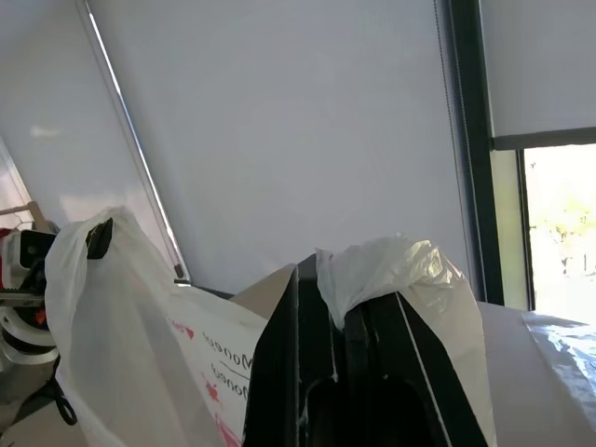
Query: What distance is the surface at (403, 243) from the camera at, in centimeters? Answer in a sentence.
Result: In this image, the depth of the surface at (403, 243) is roughly 8.7 cm.
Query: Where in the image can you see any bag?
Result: (390, 265)
